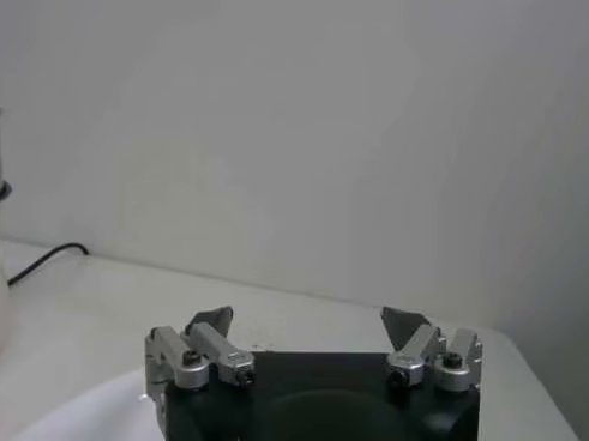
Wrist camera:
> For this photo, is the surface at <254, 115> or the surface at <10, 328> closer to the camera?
The surface at <10, 328>, by the look of it.
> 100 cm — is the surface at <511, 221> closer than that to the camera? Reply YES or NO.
YES
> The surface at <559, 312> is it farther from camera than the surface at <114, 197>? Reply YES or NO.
NO
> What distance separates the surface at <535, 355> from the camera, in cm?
About 53.7 cm from the camera.
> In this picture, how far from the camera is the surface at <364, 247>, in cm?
Around 54.5 cm.
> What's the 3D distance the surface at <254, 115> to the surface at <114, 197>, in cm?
The distance is about 25.5 cm.
